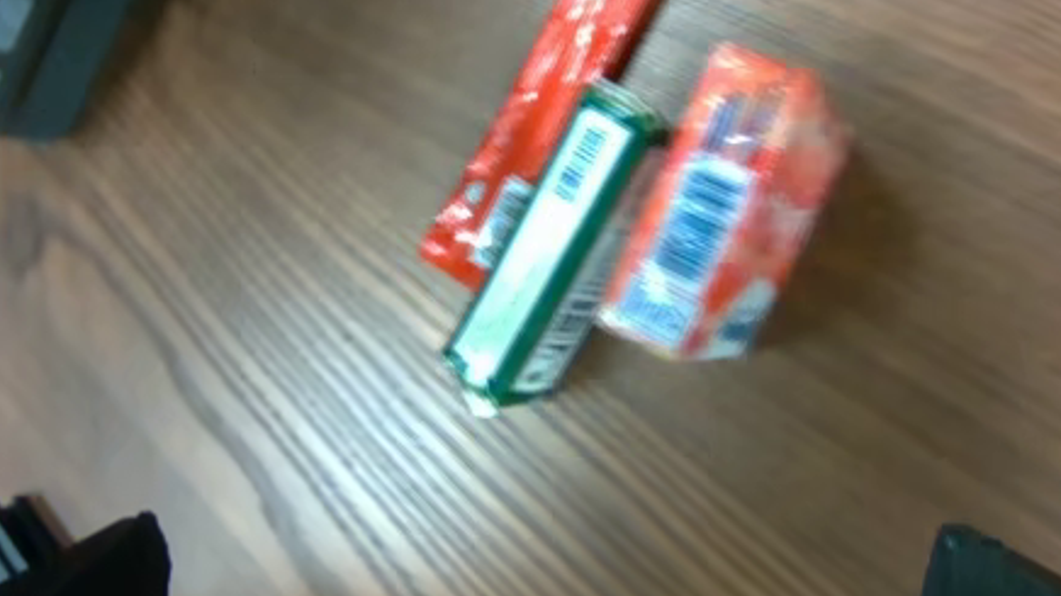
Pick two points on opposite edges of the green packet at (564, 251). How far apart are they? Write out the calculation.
True size ~ 10.3 cm
Endpoints: (476, 412), (645, 105)
Apparent size = sqrt((645 - 476)**2 + (412 - 105)**2) = 350 px
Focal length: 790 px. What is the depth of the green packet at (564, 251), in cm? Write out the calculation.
Depth = focal length * true size / apparent size = 790 * 10.3 / 350 = 23.2 cm
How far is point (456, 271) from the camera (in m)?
0.271
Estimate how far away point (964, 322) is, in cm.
20.4
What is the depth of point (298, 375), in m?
0.313
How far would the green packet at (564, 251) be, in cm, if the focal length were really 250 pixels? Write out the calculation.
Depth = focal length * true size / apparent size = 250 * 10.3 / 350 = 7.4 cm
